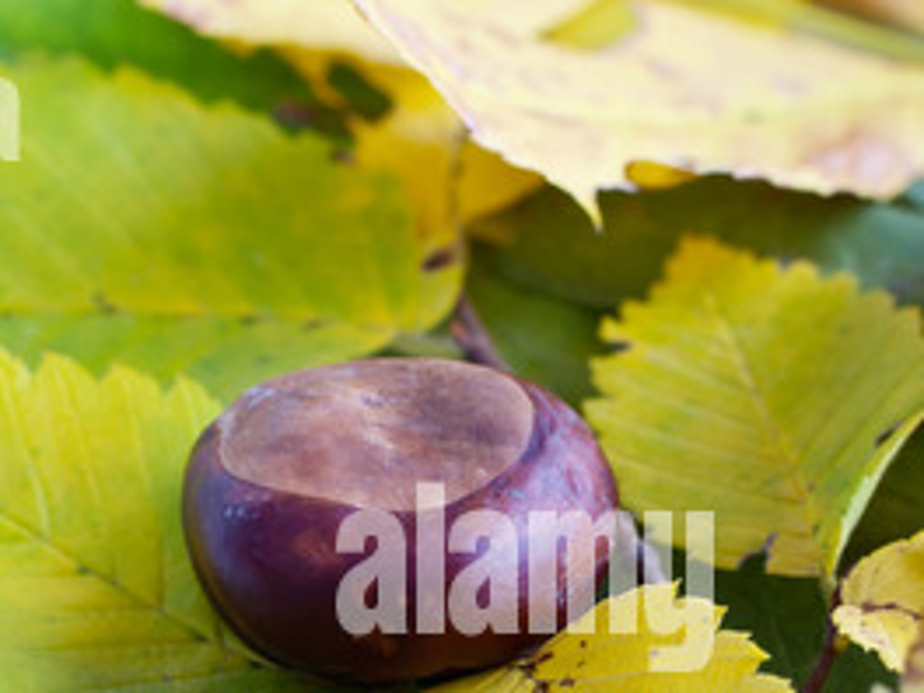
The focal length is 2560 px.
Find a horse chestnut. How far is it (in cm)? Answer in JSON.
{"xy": [400, 519], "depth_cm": 17.2}
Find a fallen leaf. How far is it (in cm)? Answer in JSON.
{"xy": [610, 85], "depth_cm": 23.3}
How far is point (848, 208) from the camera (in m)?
0.235
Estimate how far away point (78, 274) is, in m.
0.212
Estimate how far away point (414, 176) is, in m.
0.231
